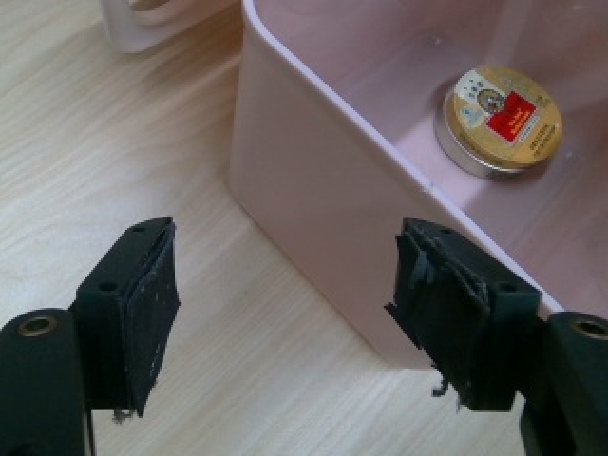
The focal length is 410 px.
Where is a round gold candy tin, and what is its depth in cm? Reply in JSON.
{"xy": [496, 122], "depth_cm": 24.6}
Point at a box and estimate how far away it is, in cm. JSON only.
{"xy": [354, 65], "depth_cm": 27.6}
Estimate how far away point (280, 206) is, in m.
0.188
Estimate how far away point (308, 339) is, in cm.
21.5
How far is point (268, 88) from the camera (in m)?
0.132
